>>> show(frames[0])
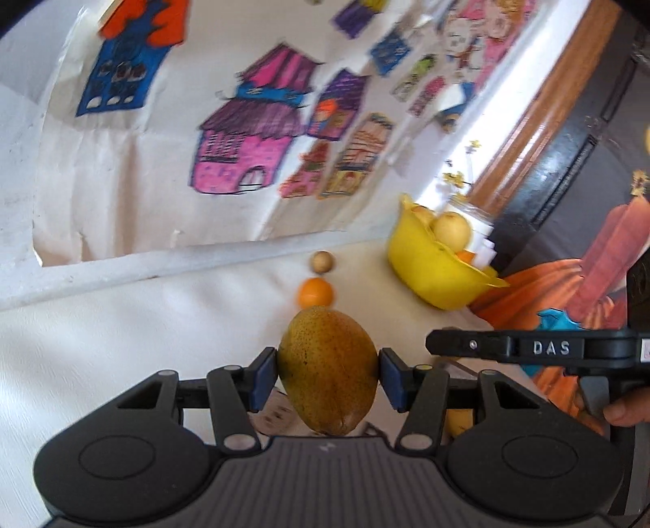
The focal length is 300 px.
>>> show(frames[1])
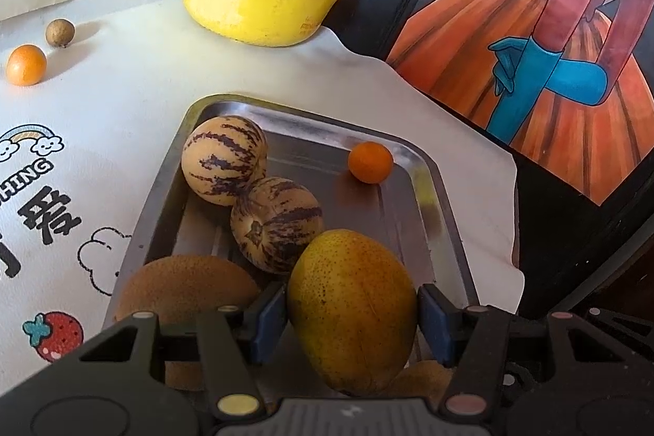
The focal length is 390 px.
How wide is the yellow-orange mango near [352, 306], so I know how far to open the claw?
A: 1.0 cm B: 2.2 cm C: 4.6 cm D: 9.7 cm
C
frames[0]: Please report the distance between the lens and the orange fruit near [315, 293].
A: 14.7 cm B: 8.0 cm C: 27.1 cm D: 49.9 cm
C
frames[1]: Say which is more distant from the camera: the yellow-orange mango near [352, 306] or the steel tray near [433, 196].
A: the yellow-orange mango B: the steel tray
B
